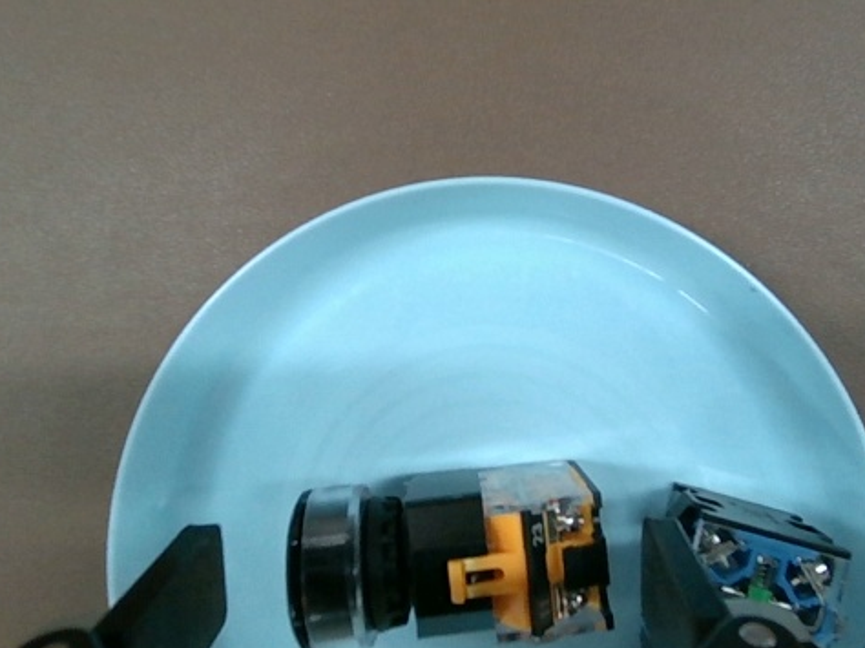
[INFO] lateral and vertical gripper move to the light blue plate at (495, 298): 1cm right; 5cm up.
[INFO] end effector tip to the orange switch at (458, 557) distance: 2cm.
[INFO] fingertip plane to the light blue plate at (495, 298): 2cm.
